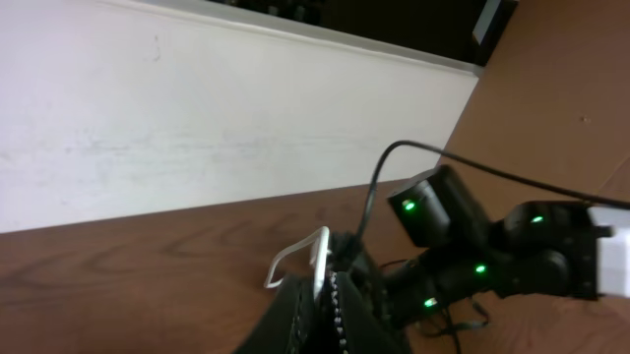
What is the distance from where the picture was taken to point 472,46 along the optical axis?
980 mm

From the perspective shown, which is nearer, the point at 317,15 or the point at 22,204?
the point at 22,204

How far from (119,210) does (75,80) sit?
0.237 m

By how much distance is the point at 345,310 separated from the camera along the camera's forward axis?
2.76 inches

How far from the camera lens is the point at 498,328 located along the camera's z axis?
605 mm

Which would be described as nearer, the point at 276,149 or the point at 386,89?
the point at 276,149

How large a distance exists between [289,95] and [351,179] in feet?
1.133

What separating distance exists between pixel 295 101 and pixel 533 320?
66.3cm

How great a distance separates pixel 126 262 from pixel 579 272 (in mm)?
565

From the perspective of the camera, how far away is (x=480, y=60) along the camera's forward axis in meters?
0.965

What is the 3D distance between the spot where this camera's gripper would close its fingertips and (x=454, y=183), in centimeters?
23.1

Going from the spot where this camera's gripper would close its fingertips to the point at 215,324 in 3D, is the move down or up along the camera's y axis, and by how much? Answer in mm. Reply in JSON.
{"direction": "down", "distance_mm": 176}

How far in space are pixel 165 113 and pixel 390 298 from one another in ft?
1.429

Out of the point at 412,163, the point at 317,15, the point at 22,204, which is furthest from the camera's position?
the point at 412,163

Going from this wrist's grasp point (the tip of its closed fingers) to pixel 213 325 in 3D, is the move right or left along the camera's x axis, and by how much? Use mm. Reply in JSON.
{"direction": "left", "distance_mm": 148}

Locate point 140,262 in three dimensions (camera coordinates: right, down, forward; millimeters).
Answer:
(-282, 135, 506)

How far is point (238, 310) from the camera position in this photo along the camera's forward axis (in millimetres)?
486

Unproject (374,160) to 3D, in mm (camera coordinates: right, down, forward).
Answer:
(160, -47, 903)

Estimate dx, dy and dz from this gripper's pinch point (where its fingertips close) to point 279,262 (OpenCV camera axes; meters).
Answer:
(-0.070, 0.123, 0.497)

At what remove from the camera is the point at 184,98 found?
517 mm

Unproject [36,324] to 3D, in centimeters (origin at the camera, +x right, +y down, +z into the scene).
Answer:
(-34.6, 18.1, 39.0)

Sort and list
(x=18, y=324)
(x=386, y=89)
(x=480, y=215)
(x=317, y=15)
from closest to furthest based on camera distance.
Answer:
1. (x=480, y=215)
2. (x=18, y=324)
3. (x=317, y=15)
4. (x=386, y=89)

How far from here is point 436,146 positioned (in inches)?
41.35

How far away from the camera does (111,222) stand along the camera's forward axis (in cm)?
55.4

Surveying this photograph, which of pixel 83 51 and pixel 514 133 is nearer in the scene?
pixel 83 51

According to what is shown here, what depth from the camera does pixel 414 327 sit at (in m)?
0.552

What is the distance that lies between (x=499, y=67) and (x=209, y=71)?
823 millimetres
